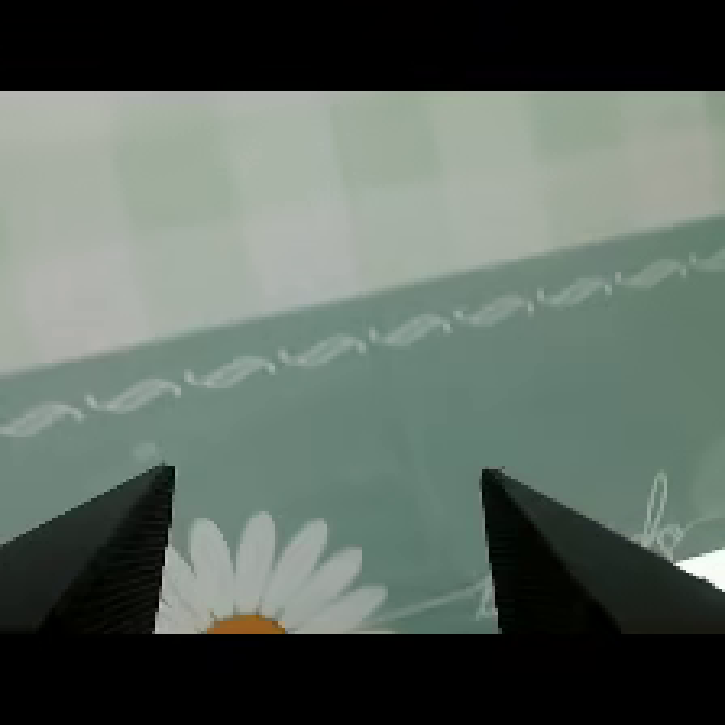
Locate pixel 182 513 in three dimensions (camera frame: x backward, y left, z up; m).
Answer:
(-0.286, 0.057, -0.051)

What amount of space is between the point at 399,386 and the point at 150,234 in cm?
10.9

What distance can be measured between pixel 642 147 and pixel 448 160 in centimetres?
8.5

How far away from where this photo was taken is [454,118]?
0.991 feet

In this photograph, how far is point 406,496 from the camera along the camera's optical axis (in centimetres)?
30.5

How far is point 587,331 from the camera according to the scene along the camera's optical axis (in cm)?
31.9

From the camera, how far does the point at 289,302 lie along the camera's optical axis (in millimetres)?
291

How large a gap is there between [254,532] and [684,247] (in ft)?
0.70

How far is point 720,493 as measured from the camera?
1.106ft

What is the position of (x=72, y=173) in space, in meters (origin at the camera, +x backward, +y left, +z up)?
(-0.273, 0.093, 0.071)

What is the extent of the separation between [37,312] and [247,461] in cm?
9.2

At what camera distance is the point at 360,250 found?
29.6 centimetres

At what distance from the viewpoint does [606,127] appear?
315mm

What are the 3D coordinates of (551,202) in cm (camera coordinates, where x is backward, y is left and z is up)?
(-31.2, -8.6, 6.9)

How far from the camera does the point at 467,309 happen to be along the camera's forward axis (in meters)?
0.31

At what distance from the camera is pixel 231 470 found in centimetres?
28.9

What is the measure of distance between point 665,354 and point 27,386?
25.3 centimetres

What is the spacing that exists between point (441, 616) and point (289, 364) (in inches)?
4.69
